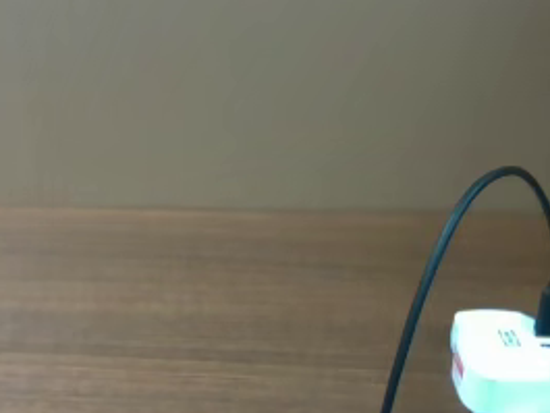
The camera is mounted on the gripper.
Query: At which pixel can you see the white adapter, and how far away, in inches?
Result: 519,360, 13 inches
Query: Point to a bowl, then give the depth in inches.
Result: not in the image
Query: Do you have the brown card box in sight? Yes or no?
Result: no
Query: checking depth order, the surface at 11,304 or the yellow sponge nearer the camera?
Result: no yellow sponge in view
